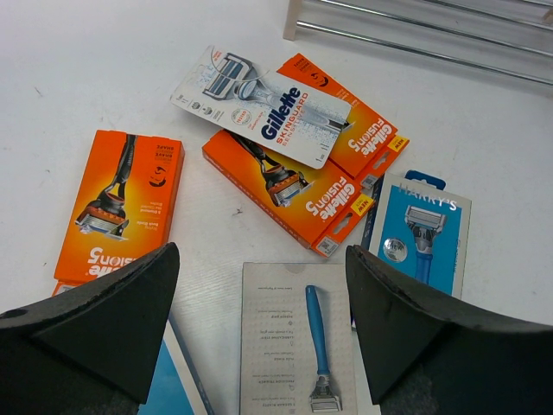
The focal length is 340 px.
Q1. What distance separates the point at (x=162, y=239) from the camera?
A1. 367 mm

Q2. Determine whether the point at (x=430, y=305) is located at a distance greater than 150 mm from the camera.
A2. no

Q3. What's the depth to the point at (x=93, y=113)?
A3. 430 mm

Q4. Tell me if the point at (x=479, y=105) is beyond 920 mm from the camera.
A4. no

